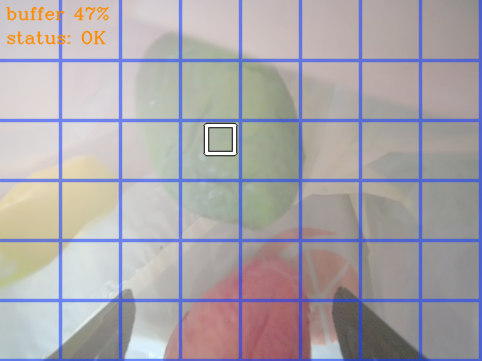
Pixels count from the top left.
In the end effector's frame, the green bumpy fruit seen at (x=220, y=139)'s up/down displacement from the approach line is 70 mm up.
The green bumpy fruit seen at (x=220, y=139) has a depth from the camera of 63 mm.
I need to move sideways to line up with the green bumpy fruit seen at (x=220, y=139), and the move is 2 mm to the left.
